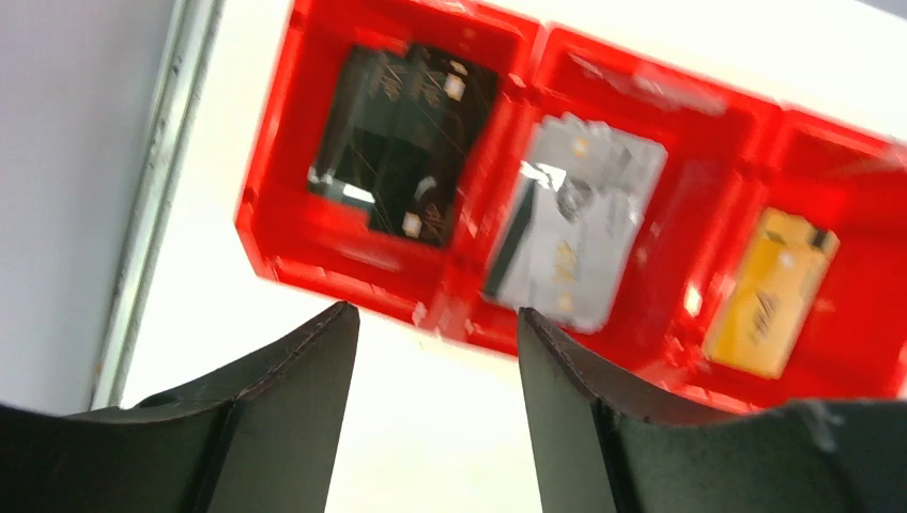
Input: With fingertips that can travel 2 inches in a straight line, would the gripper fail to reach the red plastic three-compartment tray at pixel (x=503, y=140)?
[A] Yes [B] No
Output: A
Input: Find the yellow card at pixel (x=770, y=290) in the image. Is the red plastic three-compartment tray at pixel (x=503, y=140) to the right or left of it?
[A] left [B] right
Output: A
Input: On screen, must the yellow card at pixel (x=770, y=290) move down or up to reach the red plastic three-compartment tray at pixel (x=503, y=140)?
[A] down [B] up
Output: B
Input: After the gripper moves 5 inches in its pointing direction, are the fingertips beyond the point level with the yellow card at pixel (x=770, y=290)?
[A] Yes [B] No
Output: A
